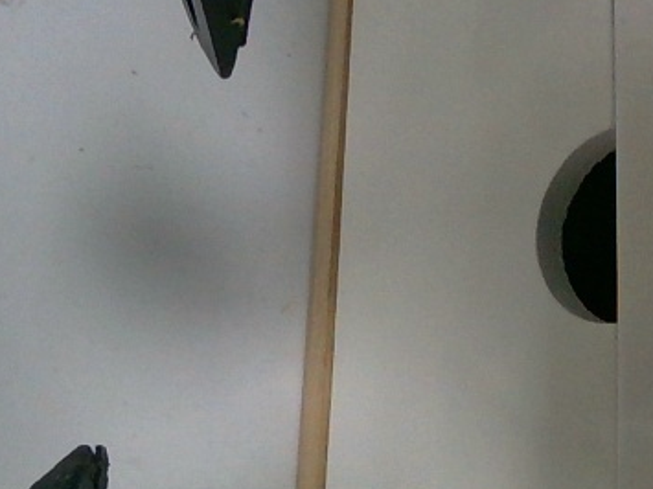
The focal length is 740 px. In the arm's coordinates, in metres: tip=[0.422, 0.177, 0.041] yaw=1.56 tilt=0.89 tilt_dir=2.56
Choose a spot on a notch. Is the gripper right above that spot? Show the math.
Notch: at (585, 232)
Where the gripper would land: (88, 432)
Offset right in the image: about 0.067 m
Offset up in the image: about 0.044 m
Image right, in the arm's axes = (cos(yaw), sin(yaw)) = (cos(1.56), sin(1.56)) = (0.011, 1.000)
Image up, in the arm's axes = (-sin(yaw), cos(yaw)) = (-1.000, 0.011)
Move = offset right * image right + offset up * image up = 0.067 * (0.011, 1.000) + 0.044 * (-1.000, 0.011) = (-0.043, 0.067) m
Target = tip + move = (0.422, 0.177) + (-0.043, 0.067) = (0.379, 0.244) m
Distance to move = sqrt((-0.043)^2 + 0.067^2) = 0.080 m
Lined up (within 0.02 m)? 0.080 >= 0.02, so no
